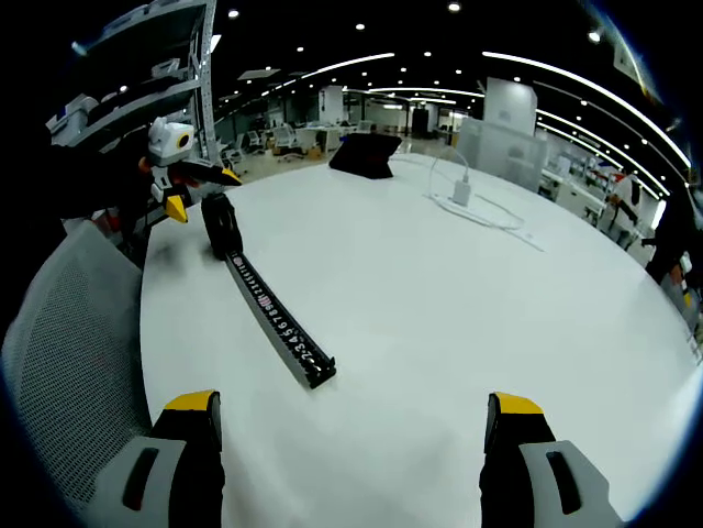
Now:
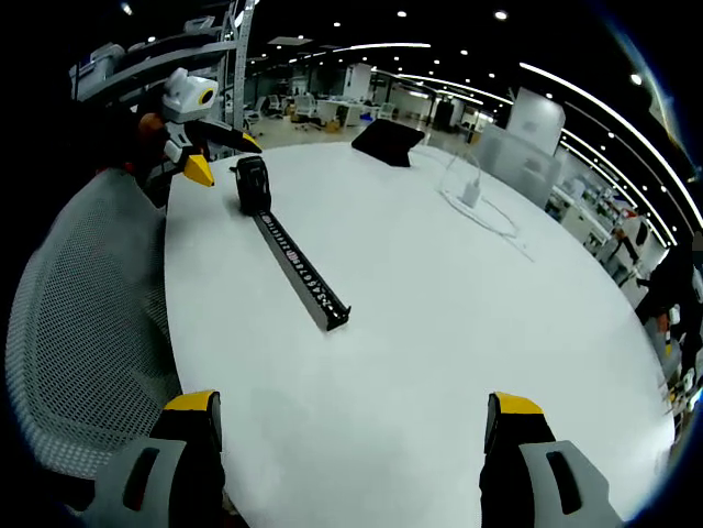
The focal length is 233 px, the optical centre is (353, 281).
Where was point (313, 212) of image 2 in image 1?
[289, 244]
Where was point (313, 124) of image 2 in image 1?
[295, 154]
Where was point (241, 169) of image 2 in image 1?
[206, 211]
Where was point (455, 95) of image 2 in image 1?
[427, 99]
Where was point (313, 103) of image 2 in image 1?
[292, 133]
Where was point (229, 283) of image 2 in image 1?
[200, 339]
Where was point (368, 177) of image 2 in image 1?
[348, 195]
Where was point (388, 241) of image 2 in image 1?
[376, 263]
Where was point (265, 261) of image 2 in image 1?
[237, 309]
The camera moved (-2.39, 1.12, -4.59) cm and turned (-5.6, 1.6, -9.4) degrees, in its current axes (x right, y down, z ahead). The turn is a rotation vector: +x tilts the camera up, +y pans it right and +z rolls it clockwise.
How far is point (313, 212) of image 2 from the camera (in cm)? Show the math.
Match in image 1: (289, 244)
Lens distortion: small
Corrected for the turn = (289, 244) rotated by (5.6, -1.6, 9.4) degrees = (289, 209)
Disparity in x = 289 - 313 = -24 px
Pixels from centre = 289 - 353 = -64 px
Depth = (focal length × move right - pixels from centre × move ahead) / disparity = (233 × (-2.39) - (-64) × (-4.59)) / (-24) = (-556.87 - 293.76) / (-24) = -850.63 / (-24) = 35.4 cm
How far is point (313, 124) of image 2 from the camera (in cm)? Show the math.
Match in image 1: (295, 154)
Lens distortion: too large to triangulate
Depth by eye ≈ 369.0 cm
